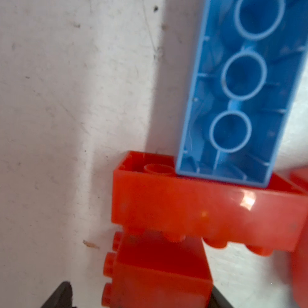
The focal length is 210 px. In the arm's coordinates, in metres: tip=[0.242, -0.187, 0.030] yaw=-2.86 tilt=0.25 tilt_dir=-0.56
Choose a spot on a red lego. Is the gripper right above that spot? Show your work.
Red lego: pixel (159, 293)
Where the gripper would land: (135, 297)
Offset right in the image ≈ 0.011 m
Offset up in the image ≈ 0.014 m
Image right, in the arm's axes = (cos(yaw), sin(yaw)) = (cos(-2.86), sin(-2.86)) = (-0.961, -0.278)
Image up, in the arm's axes = (-sin(yaw), cos(yaw)) = (0.278, -0.961)
Move = offset right × image right + offset up × image up = 0.011 × (-0.961, -0.278) + 0.014 × (0.278, -0.961) = (-0.007, -0.017) m
New position = tip + move = (0.242, -0.187) + (-0.007, -0.017) = (0.235, -0.204) m
Distance to move = √((-0.007)² + (-0.017)²) = 0.018 m
Lined up (within 0.02 m)? 0.018 < 0.02, so yes
